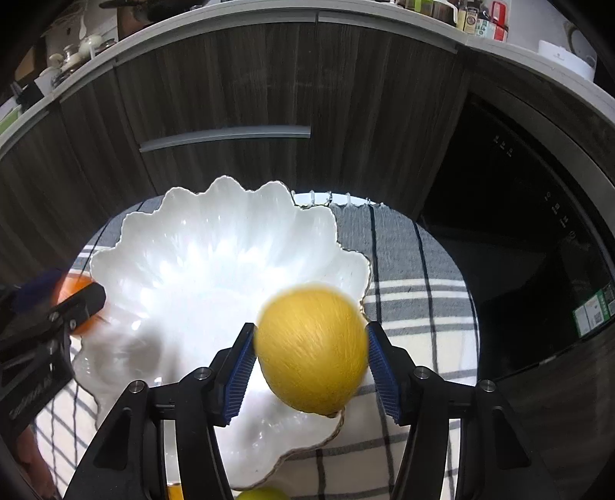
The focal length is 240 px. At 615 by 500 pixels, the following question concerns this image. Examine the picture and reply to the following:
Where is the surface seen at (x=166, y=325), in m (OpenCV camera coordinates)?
(-0.152, 0.064, 0.211)

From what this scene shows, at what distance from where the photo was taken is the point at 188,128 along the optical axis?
0.553m

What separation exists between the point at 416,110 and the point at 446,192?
0.821 feet

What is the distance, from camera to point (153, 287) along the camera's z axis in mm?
225

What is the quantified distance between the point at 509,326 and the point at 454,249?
417 mm

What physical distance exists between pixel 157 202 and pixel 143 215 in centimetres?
13.0

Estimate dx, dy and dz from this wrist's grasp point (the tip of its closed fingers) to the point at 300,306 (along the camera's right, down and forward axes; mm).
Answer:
(-5, -20, -38)

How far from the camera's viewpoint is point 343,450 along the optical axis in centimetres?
15.6

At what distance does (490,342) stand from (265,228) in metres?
0.528

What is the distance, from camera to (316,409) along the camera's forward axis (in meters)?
0.082

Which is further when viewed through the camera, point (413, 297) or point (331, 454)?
point (413, 297)

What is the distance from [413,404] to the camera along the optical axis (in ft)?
0.204

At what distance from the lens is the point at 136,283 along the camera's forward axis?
0.696ft

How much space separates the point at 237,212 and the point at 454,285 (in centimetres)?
27.0

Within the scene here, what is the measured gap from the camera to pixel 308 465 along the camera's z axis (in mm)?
147

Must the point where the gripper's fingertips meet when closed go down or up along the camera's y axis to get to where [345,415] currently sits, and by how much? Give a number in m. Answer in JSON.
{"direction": "down", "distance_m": 0.094}

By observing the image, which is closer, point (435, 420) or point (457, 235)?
point (435, 420)

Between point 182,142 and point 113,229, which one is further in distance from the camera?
point 182,142

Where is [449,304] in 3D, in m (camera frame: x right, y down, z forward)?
(0.159, 0.046, 0.238)

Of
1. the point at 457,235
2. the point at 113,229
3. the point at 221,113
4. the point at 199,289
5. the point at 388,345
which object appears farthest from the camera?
the point at 457,235

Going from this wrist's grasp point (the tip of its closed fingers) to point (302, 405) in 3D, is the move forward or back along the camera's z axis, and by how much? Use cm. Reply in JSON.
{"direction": "back", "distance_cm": 4.7}

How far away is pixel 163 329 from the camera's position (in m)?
0.207

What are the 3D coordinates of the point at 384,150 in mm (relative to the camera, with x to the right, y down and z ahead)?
(217, -340, 621)

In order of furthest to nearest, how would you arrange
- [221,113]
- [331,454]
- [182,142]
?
[182,142] > [221,113] > [331,454]

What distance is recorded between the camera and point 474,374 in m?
0.191

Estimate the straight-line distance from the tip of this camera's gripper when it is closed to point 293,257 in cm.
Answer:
11.7

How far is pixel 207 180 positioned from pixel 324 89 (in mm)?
484
